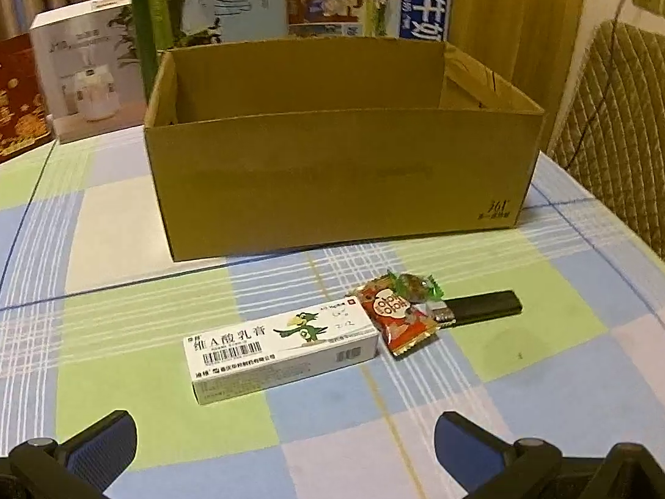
Which is nearer to us in this shot, the white box @ <85, 76> or the checked table @ <54, 296>?
Answer:
checked table
Width of the white carton @ <283, 357> greater than 3 cm?
Answer:
Yes.
Which one is closer to the lens, the red sachet @ <400, 317> or the red box @ <8, 100>, in this image?
Answer:
red sachet
What is the distance between the padded chair @ <653, 125> and the green-twisted candy @ <415, 287>, measured point to point, in cm? Roughly is fine.
Answer:
77
Could you check which is nearer to the camera, the white carton @ <283, 357> or the black lighter @ <482, 306>?
Answer:
white carton
How far does the green-twisted candy @ <415, 287> lie from the point of view of this shot, in cm? Roughly is fine.
Answer:
35
What's the camera depth reading for the padded chair @ <653, 125>, in cm? Roughly is fine.
Answer:
64
